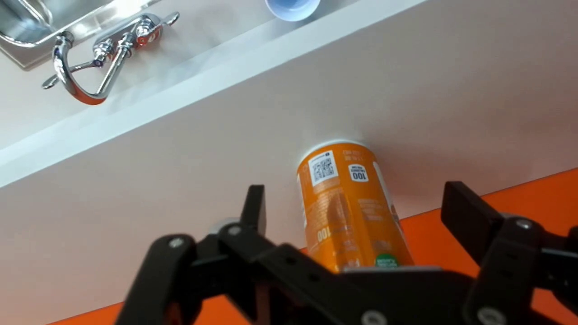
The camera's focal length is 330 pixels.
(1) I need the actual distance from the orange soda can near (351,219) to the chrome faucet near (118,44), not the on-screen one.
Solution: ~644 mm
